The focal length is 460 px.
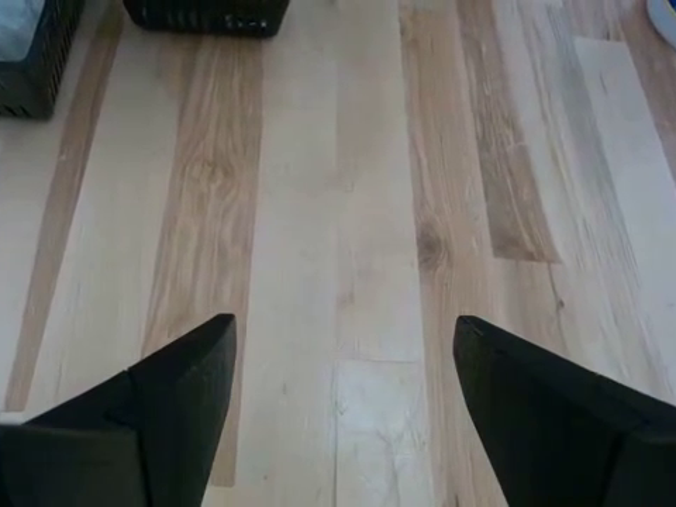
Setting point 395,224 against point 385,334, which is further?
point 395,224

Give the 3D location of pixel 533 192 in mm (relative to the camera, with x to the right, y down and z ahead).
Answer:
(116, -36, 281)

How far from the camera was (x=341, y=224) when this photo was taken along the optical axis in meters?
0.25

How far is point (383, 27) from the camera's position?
31.4cm

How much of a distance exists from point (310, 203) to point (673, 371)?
21.1 cm

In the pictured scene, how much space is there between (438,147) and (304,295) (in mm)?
127

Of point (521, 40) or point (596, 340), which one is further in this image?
point (521, 40)

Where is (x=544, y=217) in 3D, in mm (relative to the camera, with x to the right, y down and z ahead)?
(120, -21, 276)

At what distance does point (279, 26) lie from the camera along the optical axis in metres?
0.27

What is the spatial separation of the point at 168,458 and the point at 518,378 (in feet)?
0.19

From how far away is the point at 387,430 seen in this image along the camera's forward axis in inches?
8.24

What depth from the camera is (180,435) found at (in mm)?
70

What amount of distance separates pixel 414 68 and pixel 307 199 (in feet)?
0.41

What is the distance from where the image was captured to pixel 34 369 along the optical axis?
18.8 cm

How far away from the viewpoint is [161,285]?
0.702ft

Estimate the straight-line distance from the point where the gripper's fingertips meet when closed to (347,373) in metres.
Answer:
0.11

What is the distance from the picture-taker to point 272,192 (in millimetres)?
246

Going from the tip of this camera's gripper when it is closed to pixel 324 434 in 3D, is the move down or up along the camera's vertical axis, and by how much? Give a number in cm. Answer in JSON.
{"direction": "down", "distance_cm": 6.1}

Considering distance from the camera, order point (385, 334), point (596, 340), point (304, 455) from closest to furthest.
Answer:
point (304, 455), point (385, 334), point (596, 340)

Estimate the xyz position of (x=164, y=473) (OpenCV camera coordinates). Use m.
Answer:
(-0.025, 0.032, 0.064)

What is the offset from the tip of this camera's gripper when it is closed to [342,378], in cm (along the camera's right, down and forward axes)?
(0.0, 3.9, 10.5)

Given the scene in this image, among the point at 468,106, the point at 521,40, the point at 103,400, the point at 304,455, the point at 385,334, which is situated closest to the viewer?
the point at 103,400

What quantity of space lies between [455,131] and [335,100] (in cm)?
7.6

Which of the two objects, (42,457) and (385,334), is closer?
(42,457)

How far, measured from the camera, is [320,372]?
0.21 metres

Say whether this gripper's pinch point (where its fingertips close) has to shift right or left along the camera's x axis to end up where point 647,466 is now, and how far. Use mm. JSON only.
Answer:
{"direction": "right", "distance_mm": 34}

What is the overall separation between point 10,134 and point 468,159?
257 mm
